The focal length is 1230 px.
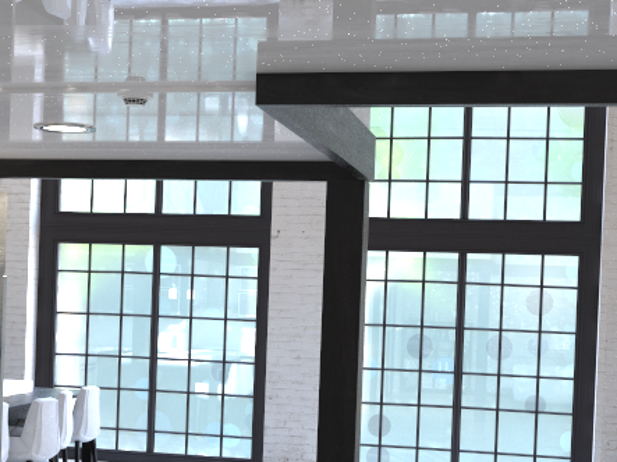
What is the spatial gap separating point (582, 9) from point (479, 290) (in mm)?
9329

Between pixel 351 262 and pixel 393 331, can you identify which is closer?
pixel 351 262

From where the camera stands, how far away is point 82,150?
5.14m

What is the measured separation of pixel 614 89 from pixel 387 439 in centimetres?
899

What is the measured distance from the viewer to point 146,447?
40.0ft

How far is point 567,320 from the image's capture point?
37.9ft

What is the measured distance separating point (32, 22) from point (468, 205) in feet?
30.5

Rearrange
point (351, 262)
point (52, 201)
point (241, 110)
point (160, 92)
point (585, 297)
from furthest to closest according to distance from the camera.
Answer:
point (52, 201) → point (585, 297) → point (351, 262) → point (241, 110) → point (160, 92)

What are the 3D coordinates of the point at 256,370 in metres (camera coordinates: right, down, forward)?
(-0.50, 1.37, 12.00)

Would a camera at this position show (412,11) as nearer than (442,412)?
Yes

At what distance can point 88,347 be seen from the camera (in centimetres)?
1239

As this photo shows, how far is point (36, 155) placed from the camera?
534 cm

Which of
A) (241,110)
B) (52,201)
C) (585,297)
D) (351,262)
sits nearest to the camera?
(241,110)

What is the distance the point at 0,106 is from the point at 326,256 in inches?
64.7

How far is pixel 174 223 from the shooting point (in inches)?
482

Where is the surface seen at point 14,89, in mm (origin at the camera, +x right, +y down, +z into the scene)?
(-859, -413, 3599)

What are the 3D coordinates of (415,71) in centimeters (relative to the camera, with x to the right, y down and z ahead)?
(27, -40, 320)

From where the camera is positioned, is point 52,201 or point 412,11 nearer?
point 412,11

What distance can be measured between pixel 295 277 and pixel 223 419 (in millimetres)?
1633

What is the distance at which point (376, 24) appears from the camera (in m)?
2.68

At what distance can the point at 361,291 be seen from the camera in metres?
5.09

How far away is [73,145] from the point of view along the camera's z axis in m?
4.96

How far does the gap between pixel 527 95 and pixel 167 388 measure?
31.1ft
